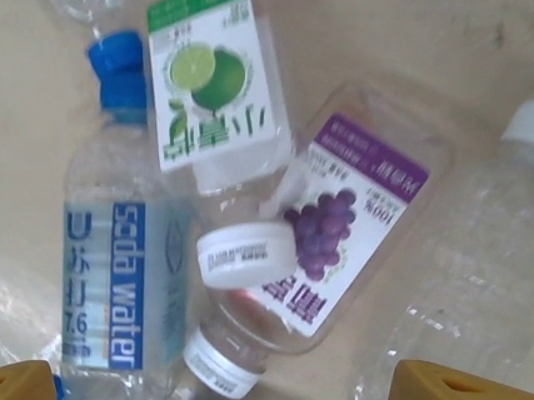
Which image half, left or right, should the arm drop a lid in so it is on the other side from the purple label near (350,143)?
left
In the camera image, is it false that the bottle near (480,270) isn't on the purple label near (350,143)'s right?
yes
Sliding the bottle near (480,270) away from the green lime label near (214,78)? Push it right or left, as the camera sees it?
right
Which of the purple label near (350,143) or the bottle near (480,270) has the larger y coordinate if y increases upward in the image?
the purple label
